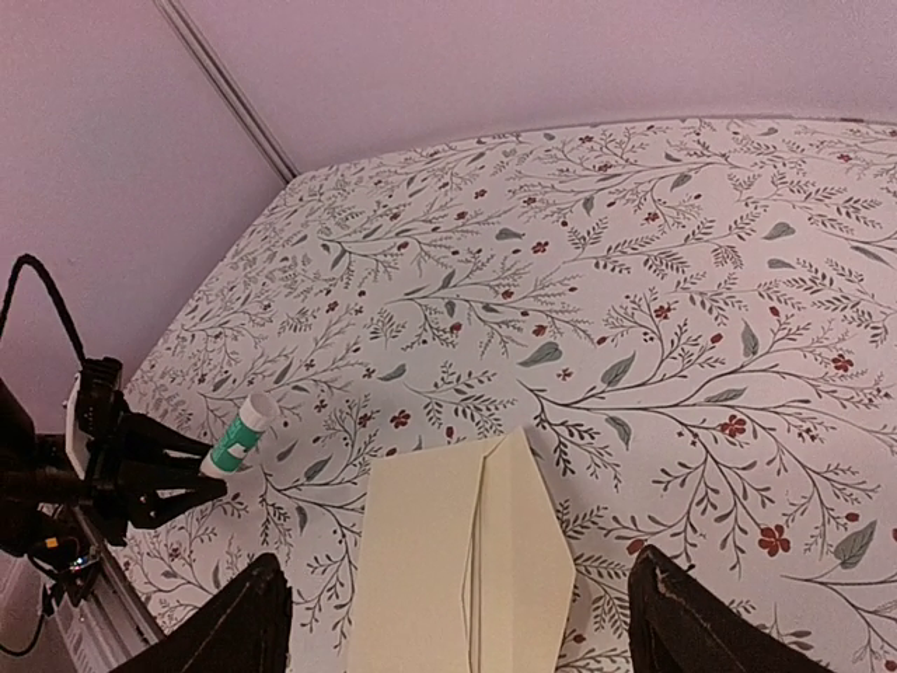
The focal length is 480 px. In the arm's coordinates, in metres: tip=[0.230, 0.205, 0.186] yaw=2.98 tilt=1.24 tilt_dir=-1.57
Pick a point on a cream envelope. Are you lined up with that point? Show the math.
Cream envelope: at (466, 578)
Where the gripper would land, going straight down: (595, 641)
Gap right in the image ≈ -0.074 m
Gap up in the image ≈ 0.050 m
Image right, in the arm's axes = (cos(yaw), sin(yaw)) = (cos(2.98), sin(2.98)) = (-0.987, 0.161)
Image up, in the arm's axes = (-sin(yaw), cos(yaw)) = (-0.161, -0.987)
Move = gap right * image right + gap up * image up = -0.074 * (-0.987, 0.161) + 0.050 * (-0.161, -0.987) = (0.065, -0.061) m
New position = tip + move = (0.230, 0.205) + (0.065, -0.061) = (0.295, 0.144) m
Length of the move = sqrt(0.065^2 + (-0.061)^2) = 0.089 m
Lined up (within 0.02 m)? 0.089 >= 0.02, so no
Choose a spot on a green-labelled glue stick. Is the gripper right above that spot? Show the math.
Green-labelled glue stick: at (259, 410)
Where the gripper would land, going straight down: (595, 641)
Gap right in the image ≈ -0.162 m
Gap up in the image ≈ 0.133 m
Image right, in the arm's axes = (cos(yaw), sin(yaw)) = (cos(2.98), sin(2.98)) = (-0.987, 0.161)
Image up, in the arm's axes = (-sin(yaw), cos(yaw)) = (-0.161, -0.987)
Move = gap right * image right + gap up * image up = -0.162 * (-0.987, 0.161) + 0.133 * (-0.161, -0.987) = (0.138, -0.157) m
New position = tip + move = (0.230, 0.205) + (0.138, -0.157) = (0.368, 0.048) m
Length of the move = sqrt(0.138^2 + (-0.157)^2) = 0.209 m
Lined up (within 0.02 m)? 0.209 >= 0.02, so no
